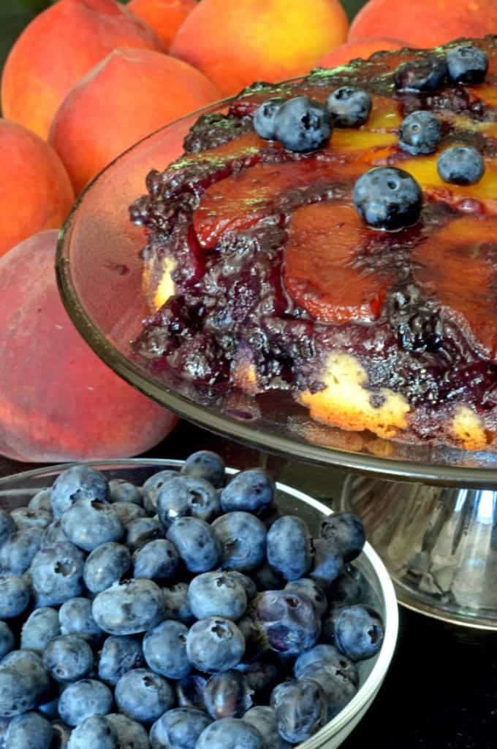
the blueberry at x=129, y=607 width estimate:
2 cm
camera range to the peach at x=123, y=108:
61 cm
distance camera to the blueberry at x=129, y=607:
39 cm
